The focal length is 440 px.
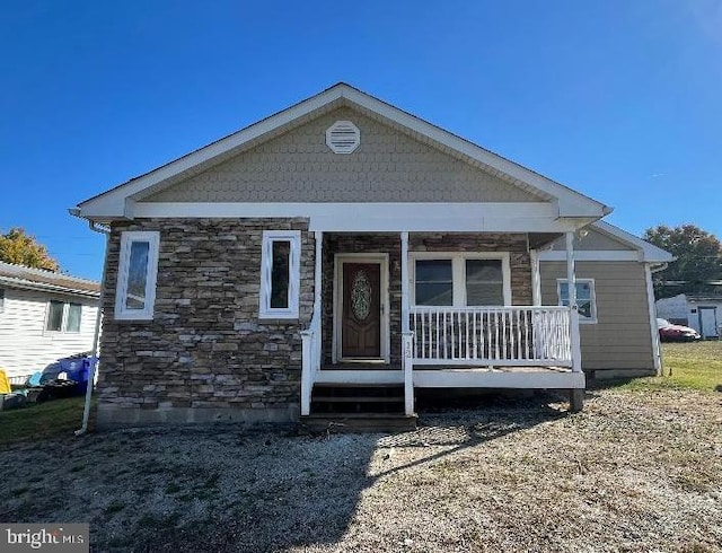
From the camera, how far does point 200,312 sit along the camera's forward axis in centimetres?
764

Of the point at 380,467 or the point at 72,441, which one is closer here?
the point at 380,467

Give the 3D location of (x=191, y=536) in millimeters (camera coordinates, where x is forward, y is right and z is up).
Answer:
(3715, -1444, -2212)

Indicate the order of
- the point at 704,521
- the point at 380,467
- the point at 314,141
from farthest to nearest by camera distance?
1. the point at 314,141
2. the point at 380,467
3. the point at 704,521

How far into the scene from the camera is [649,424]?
682cm

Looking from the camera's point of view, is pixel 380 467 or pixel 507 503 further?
pixel 380 467

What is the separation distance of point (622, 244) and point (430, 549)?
460 inches

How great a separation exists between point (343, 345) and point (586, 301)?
24.2 feet

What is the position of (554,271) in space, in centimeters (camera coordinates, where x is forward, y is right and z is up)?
(1214, 538, 14)

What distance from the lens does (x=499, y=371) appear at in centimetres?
744

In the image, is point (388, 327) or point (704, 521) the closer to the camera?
point (704, 521)

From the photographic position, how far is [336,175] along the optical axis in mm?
8062

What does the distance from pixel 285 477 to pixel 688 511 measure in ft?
12.9

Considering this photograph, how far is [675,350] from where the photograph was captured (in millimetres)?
21875

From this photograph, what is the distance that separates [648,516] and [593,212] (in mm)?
5185

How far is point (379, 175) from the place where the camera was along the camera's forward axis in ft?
26.5

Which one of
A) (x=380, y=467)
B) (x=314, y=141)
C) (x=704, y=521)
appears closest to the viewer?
(x=704, y=521)

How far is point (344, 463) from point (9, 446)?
17.7 feet

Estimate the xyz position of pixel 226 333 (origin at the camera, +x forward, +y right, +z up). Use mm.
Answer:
(7570, -2337, -988)

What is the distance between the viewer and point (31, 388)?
1130 cm

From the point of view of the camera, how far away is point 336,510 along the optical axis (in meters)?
4.11

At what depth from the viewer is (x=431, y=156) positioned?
26.7 feet

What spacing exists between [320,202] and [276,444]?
413 centimetres
